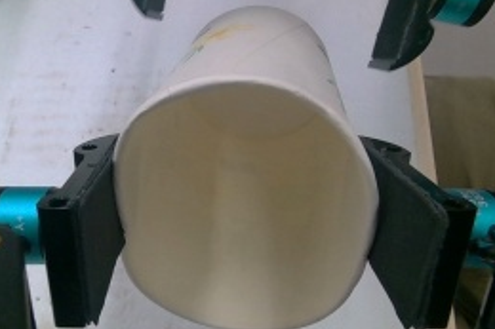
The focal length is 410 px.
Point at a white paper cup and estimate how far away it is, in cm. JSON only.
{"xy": [248, 196], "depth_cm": 13.3}
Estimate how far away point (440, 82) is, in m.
0.352
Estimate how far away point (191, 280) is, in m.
0.107
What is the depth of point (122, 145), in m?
0.090
